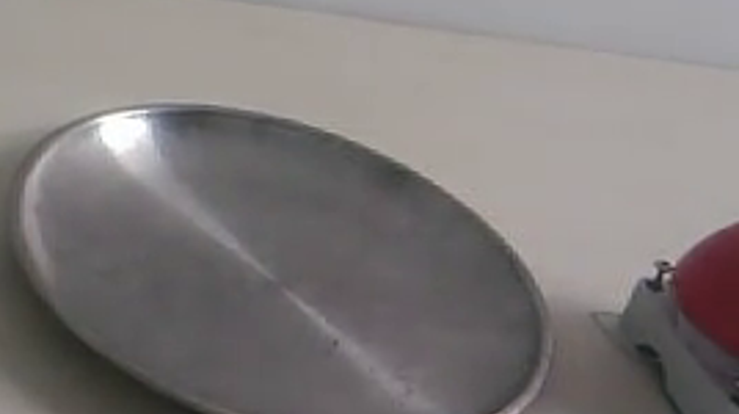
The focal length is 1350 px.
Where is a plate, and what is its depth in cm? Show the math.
Location: (260, 263)
Edge pixels: (16, 183), (543, 372)
Size in pixels = sqrt((543 - 16)**2 + (372 - 183)**2) = 560 px
Real size ~ 19.7 cm
Depth = focal length * real size / size in pixels = 1350 * 19.7 / 560 = 47.5 cm
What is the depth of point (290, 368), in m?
0.464
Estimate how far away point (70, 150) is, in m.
0.510
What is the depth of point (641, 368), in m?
0.529
